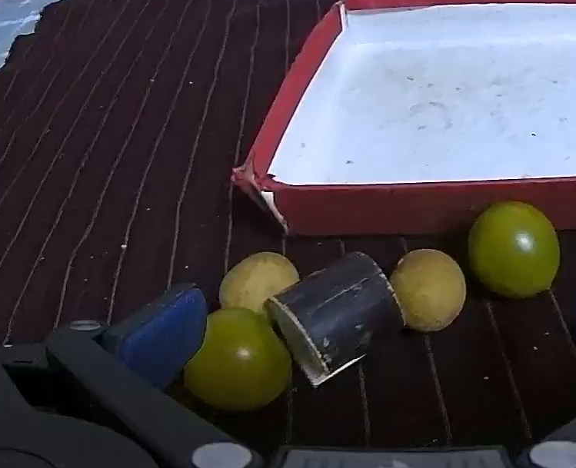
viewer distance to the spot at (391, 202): 20.5 cm
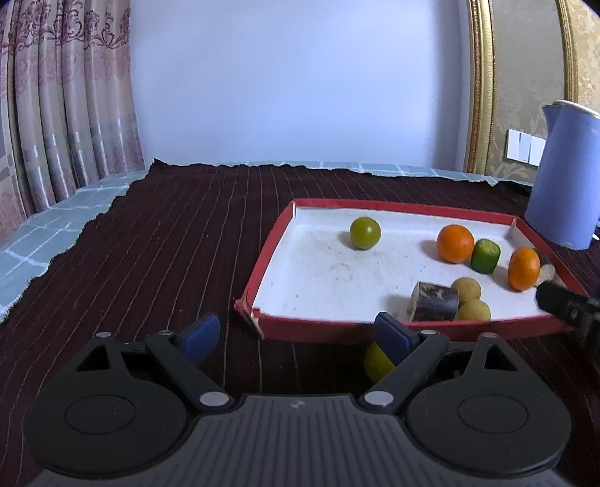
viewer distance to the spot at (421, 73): 65.2 cm
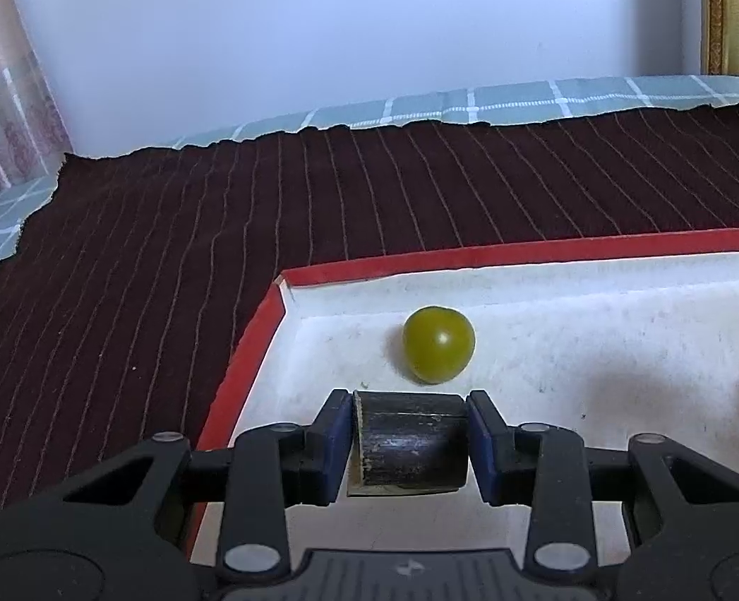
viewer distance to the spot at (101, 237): 44.0 cm
